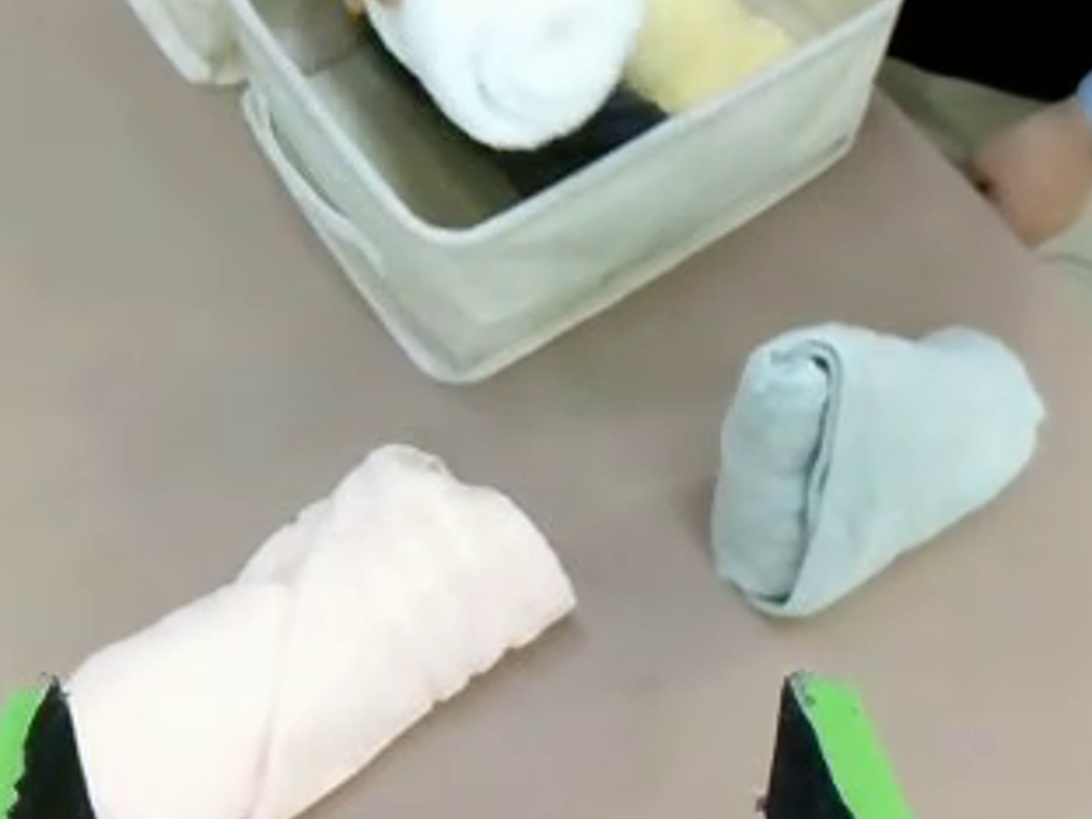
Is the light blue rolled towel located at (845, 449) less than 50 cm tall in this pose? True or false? True
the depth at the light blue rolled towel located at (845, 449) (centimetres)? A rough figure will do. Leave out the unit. 45
